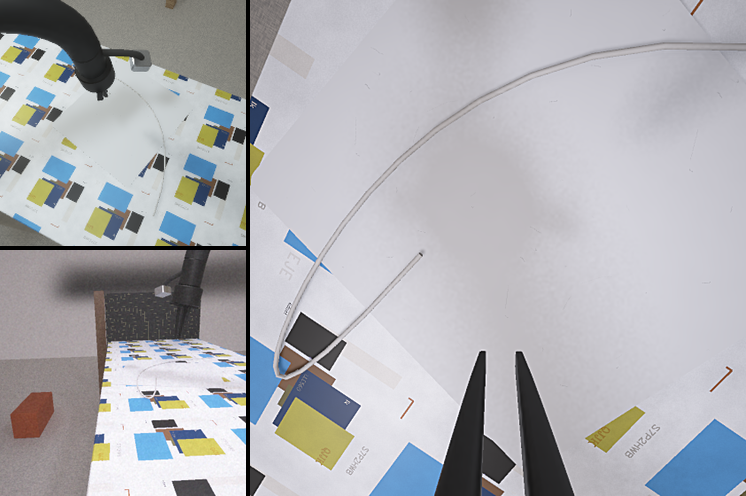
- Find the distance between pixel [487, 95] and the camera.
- 22.6 cm
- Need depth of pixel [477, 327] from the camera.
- 26.7 cm
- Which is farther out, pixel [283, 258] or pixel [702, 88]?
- Pixel [283, 258]
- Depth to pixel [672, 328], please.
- 24.9 cm
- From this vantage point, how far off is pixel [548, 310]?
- 25.7 cm
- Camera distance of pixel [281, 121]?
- 25.2 cm
